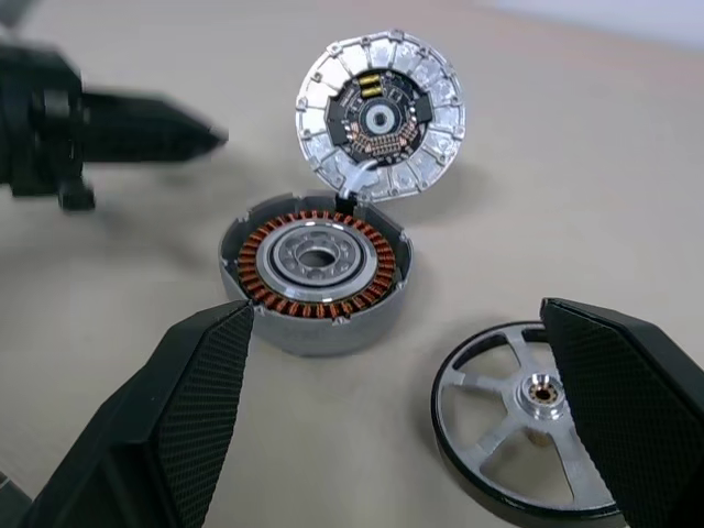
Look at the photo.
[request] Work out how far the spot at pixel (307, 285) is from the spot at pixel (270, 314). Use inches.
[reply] 1
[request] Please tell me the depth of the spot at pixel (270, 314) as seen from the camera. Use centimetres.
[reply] 18
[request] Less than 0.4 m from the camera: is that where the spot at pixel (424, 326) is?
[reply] yes
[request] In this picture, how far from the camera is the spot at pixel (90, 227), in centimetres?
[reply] 26
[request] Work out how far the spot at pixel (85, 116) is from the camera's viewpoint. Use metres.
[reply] 0.18
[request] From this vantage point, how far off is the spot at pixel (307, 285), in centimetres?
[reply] 20
